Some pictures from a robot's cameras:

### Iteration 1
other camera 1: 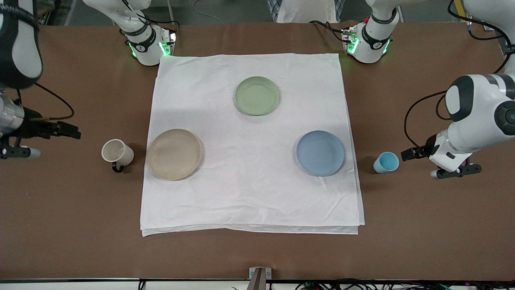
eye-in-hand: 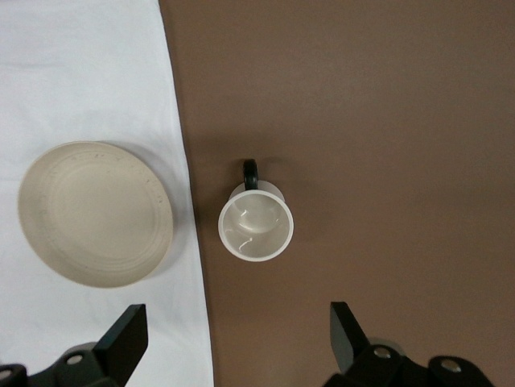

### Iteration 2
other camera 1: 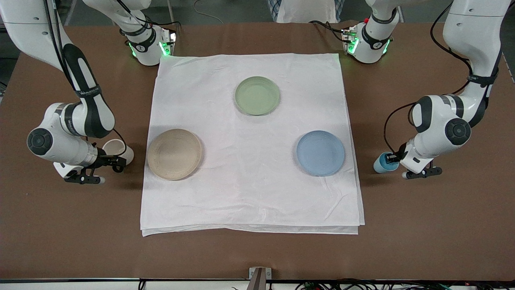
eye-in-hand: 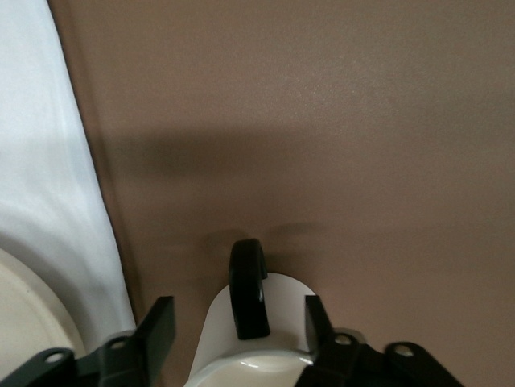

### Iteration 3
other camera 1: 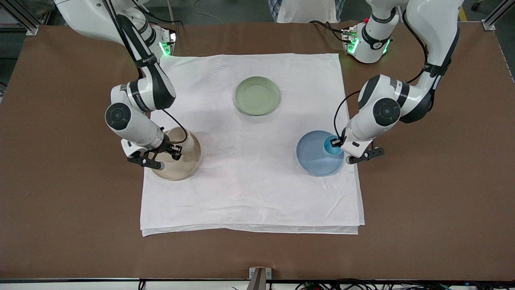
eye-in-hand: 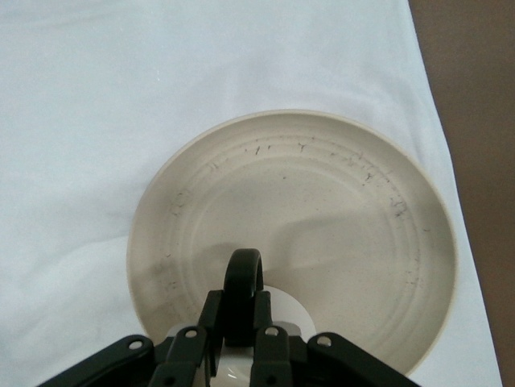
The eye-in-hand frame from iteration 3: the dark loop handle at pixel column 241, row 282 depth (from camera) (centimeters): 15.2
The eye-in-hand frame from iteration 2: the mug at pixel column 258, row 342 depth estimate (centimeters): 14.3
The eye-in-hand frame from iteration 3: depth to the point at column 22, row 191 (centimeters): 24.4
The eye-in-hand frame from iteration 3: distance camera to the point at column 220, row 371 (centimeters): 22.7
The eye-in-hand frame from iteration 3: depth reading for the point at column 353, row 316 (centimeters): 23.6
